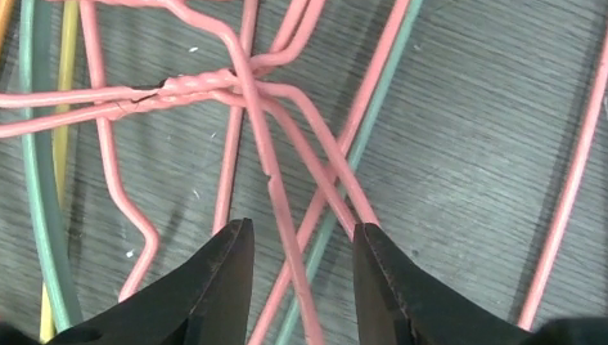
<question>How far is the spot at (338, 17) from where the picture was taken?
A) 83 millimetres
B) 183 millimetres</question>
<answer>B</answer>
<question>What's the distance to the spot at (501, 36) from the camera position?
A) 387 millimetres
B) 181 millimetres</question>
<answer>B</answer>
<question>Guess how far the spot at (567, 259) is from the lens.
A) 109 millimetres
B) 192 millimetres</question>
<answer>B</answer>
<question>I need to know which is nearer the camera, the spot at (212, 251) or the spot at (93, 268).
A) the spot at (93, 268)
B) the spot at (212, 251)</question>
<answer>B</answer>
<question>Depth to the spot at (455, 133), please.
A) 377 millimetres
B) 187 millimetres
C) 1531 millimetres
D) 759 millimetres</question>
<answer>B</answer>
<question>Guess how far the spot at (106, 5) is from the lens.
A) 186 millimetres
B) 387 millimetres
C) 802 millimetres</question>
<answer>A</answer>
